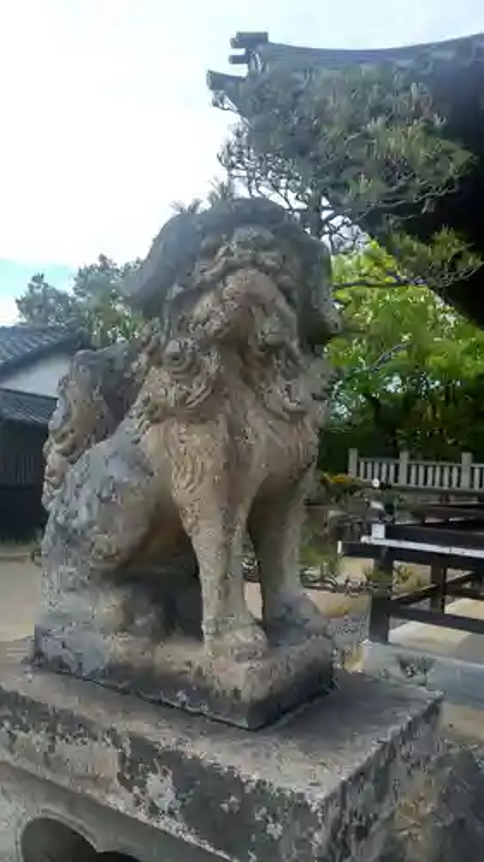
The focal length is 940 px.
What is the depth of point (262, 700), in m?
1.63
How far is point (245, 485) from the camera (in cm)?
165.8
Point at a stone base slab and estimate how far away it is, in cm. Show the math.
Pixel: (195, 674)
Opposite edges: (33, 657), (329, 688)
Apparent size = √((329 - 33)² + (688 - 657)²) = 298 px
Actual size ≈ 53.8 cm
Distance = focal length · actual size / apparent size = 940 · 53.8 / 298 = 169.7 cm
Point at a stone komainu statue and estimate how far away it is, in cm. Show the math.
Pixel: (190, 469)
Opposite edges: (143, 692), (247, 200)
Apparent size = √((247 - 143)² + (692 - 200)²) = 503 px
Actual size ≈ 90.3 cm
Distance = focal length · actual size / apparent size = 940 · 90.3 / 503 = 168.8 cm
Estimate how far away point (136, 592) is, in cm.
178.3
